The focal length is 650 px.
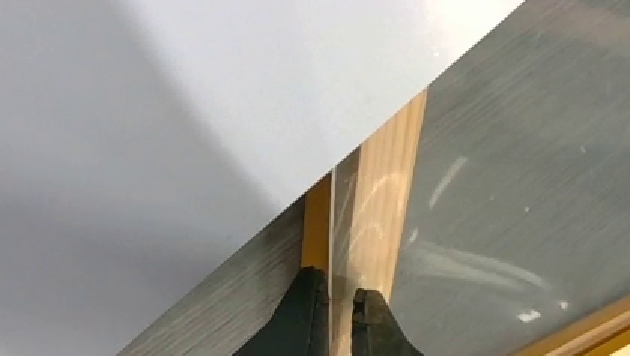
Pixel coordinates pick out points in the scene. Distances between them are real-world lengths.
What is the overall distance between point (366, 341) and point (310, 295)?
0.029 meters

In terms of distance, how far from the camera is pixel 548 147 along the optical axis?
200mm

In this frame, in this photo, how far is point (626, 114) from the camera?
0.215m

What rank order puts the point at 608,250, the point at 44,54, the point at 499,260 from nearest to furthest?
the point at 44,54 < the point at 499,260 < the point at 608,250

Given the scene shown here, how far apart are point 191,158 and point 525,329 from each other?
202mm

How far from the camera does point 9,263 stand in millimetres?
105

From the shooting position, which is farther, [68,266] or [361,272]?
[361,272]

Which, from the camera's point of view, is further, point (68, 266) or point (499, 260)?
point (499, 260)

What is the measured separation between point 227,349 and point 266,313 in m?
0.014

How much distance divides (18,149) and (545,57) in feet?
0.442

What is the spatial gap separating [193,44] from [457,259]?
13.6cm

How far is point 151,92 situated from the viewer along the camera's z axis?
0.317 ft

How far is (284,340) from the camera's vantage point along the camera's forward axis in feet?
0.337

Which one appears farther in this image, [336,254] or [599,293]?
[599,293]

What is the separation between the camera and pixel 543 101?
18.5 centimetres

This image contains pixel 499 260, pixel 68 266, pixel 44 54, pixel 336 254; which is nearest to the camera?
pixel 44 54

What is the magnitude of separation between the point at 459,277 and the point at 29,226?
0.147 m

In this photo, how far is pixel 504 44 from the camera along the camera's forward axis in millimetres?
162

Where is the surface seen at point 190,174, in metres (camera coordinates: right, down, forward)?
(-0.020, 0.000, 0.108)

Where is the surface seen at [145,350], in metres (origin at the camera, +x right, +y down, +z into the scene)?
(-0.040, 0.041, 0.155)

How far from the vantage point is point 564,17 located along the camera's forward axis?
6.68 inches

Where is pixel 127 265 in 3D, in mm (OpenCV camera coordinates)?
(-32, 15, 114)

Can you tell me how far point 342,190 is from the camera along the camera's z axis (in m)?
0.147
